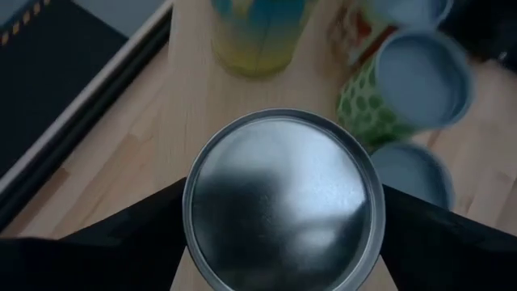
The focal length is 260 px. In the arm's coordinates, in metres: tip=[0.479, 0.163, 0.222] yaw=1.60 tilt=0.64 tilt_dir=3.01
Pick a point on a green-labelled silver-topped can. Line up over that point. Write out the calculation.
Green-labelled silver-topped can: at (406, 95)
Spot straight below the gripper: (284, 193)
Offset right in the picture ≈ 0.083 m
Offset up in the picture ≈ 0.062 m
Picture right, in the arm's axes = (cos(yaw), sin(yaw)) = (cos(1.60), sin(1.60)) = (-0.029, 1.000)
Picture up, in the arm's axes = (-sin(yaw), cos(yaw)) = (-1.000, -0.029)
Move = offset right × picture right + offset up × picture up = 0.083 × (-0.029, 1.000) + 0.062 × (-1.000, -0.029) = (-0.064, 0.081) m
New position = tip + move = (0.479, 0.163) + (-0.064, 0.081) = (0.415, 0.244) m
Distance to move = √((-0.064)² + 0.081²) = 0.103 m
Lined up before the move (within 0.02 m)? 0.103 ≥ 0.02, so no
